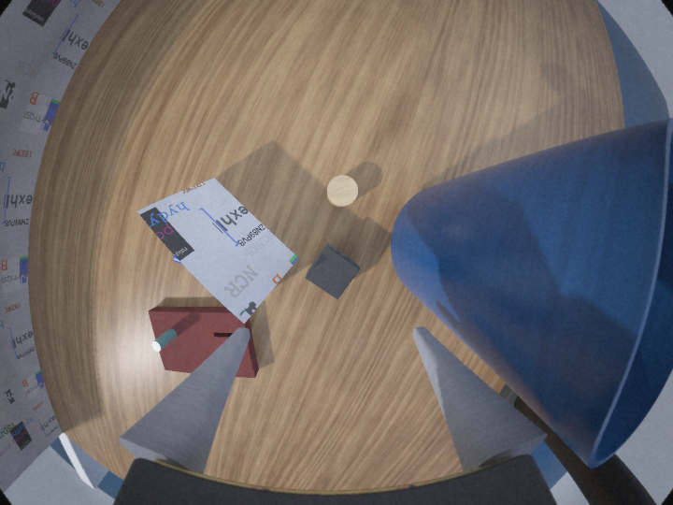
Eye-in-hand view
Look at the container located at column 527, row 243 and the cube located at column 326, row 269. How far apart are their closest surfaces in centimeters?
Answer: ~3 centimetres
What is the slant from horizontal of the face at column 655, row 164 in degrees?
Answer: ~89°
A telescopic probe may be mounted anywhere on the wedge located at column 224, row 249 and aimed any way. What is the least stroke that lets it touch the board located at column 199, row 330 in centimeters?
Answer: ~3 centimetres
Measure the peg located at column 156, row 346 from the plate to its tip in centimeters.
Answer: ~3 centimetres
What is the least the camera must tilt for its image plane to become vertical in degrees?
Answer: ~82°
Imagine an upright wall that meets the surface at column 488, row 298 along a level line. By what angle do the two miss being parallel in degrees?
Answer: ~1°
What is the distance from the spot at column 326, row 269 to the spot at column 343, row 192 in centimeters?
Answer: ~7 centimetres
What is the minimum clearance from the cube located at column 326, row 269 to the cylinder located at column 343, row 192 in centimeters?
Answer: ~3 centimetres
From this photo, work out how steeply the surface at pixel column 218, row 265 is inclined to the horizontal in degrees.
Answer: ~61°
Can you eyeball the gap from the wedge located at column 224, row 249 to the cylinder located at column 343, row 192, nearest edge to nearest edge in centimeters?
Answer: ~6 centimetres
